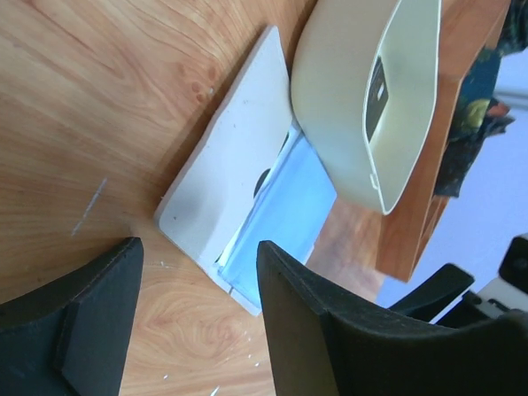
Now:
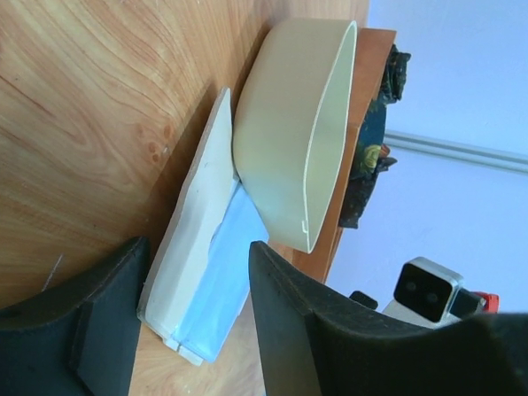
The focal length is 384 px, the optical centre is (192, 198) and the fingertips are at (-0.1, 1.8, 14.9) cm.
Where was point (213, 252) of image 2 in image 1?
[264, 201]
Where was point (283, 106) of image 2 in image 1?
[341, 47]
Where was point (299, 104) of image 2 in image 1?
[358, 44]
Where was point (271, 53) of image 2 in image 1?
out of view
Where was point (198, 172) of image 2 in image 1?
[231, 105]
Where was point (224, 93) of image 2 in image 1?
[269, 31]
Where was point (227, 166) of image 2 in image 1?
[281, 111]
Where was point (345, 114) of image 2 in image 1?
[434, 61]
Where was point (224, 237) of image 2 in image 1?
[279, 185]
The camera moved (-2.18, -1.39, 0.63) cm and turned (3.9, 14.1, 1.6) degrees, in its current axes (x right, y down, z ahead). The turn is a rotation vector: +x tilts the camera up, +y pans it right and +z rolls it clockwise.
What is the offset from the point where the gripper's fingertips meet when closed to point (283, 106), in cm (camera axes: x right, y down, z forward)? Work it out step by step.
Match in image 1: (341, 47)
Lens distortion: small
Corrected for the turn = (341, 47) rotated by (-3.9, -14.1, -1.6) degrees = (234, 82)
Shift in x = 234 - 283 = -49 px
Pixels from centre = 234 - 192 = 42 px
Depth = (focal length * move right - pixels from centre * move ahead) / shift = (384 * (-2.18) - 42 * 0.63) / (-49) = (-837.12 - 26.46) / (-49) = -863.58 / (-49) = 17.6 cm
Right of the camera = (x - centre x) * depth / focal length = (283 - 192) * 17.6 / 384 = 4.2 cm
Down from the camera = (y - centre y) * depth / focal length = (106 - 198) * 17.6 / 384 = -4.2 cm
From the fingertips = (right, down, depth) - fingertips = (4.2, -4.2, 17.6) - (-0.1, 1.8, 14.9) = (4.3, -6.0, 2.7) cm
Between the fingers? no
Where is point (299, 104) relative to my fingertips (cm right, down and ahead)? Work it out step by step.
Match in image 1: (358, 44)
Lens distortion: small
Corrected for the turn = (358, 44) rotated by (-3.9, -14.1, -1.6) degrees = (249, 80)
Shift in x = 249 - 299 = -50 px
Pixels from centre = 249 - 192 = 57 px
Depth = (focal length * move right - pixels from centre * move ahead) / shift = (384 * (-2.18) - 57 * 0.63) / (-50) = (-837.12 - 35.91) / (-50) = -873.03 / (-50) = 17.5 cm
Right of the camera = (x - centre x) * depth / focal length = (299 - 192) * 17.5 / 384 = 4.9 cm
Down from the camera = (y - centre y) * depth / focal length = (104 - 198) * 17.5 / 384 = -4.3 cm
From the fingertips = (right, down, depth) - fingertips = (4.9, -4.3, 17.5) - (-0.1, 1.8, 14.9) = (5.0, -6.1, 2.6) cm
Between the fingers? no
